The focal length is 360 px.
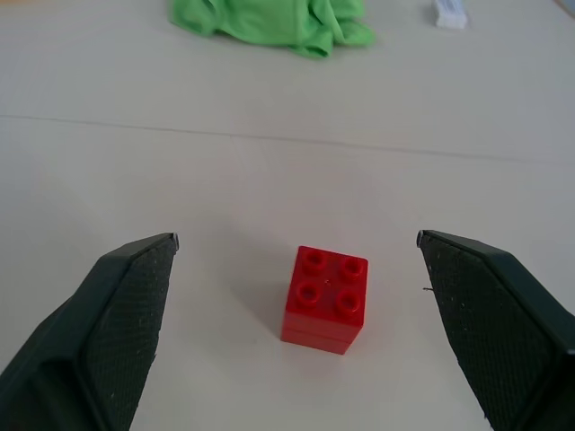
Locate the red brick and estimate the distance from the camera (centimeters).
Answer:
[325,300], 15.3 centimeters

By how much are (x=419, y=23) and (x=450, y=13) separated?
0.040 m

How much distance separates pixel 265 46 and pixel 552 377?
1.238 ft

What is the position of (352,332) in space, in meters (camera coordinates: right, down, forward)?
(0.030, 0.050, 0.150)

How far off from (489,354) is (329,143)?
8.75 inches

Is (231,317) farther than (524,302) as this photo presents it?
Yes

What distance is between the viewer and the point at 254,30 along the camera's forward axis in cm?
35.9

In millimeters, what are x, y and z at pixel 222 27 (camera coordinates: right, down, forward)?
(-60, -192, 360)

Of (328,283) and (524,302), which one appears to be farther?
(328,283)

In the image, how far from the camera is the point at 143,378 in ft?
0.252

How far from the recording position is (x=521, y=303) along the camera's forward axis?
63 millimetres

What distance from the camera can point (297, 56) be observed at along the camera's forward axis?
0.361 m

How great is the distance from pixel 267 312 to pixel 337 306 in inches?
1.93

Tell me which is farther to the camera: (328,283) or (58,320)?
(328,283)

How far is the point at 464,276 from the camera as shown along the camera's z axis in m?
0.080

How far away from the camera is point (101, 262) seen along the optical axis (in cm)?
7.4

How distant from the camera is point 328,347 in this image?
0.549 feet

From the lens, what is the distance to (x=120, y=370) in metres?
0.066
